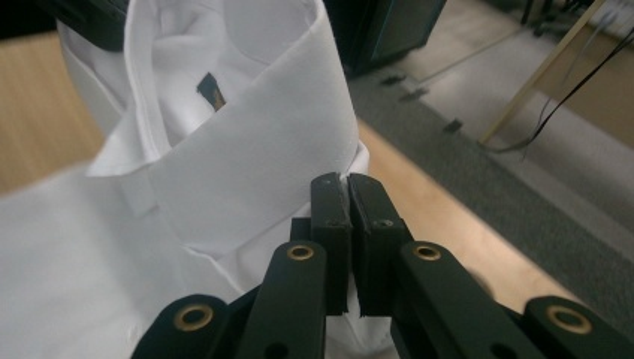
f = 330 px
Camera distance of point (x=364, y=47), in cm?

145.8

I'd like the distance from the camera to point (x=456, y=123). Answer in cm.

155.5

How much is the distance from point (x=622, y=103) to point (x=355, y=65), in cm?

100.4

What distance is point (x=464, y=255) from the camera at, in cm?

33.4

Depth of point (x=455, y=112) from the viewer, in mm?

1610

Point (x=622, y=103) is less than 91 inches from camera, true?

Yep.

